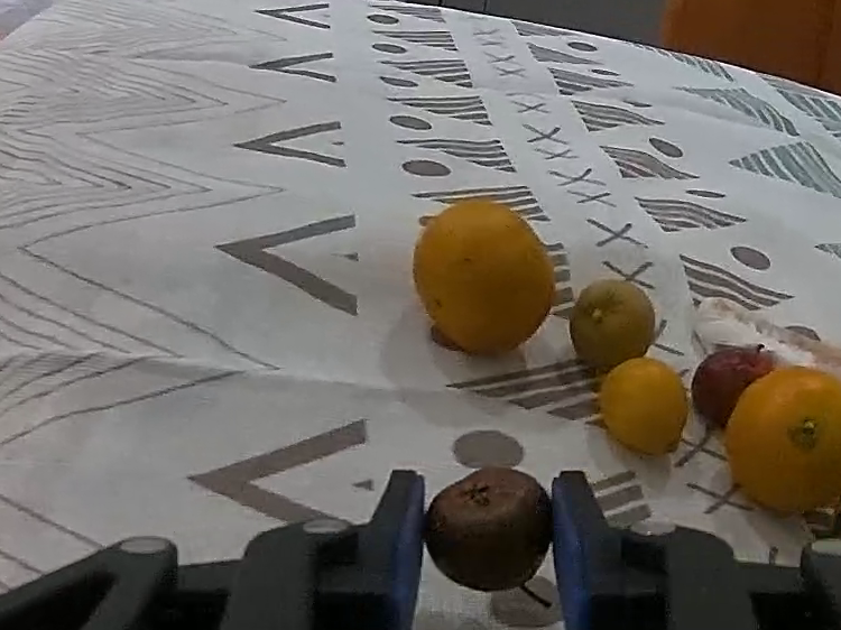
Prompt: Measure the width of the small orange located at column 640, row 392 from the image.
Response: 24 mm.

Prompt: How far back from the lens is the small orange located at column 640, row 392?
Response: 214 mm.

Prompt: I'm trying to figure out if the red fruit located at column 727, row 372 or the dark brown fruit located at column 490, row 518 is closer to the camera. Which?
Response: The dark brown fruit.

